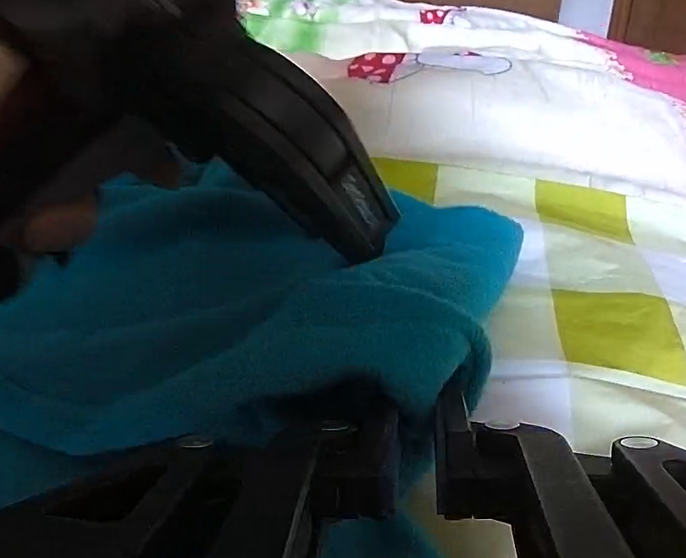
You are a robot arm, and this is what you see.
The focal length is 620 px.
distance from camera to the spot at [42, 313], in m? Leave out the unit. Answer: 0.22
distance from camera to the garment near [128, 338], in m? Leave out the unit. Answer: 0.19
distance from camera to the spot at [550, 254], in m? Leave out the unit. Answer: 0.29
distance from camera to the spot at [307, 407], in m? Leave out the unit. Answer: 0.13
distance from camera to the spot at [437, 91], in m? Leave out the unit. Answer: 0.40
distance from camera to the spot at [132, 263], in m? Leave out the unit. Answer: 0.24
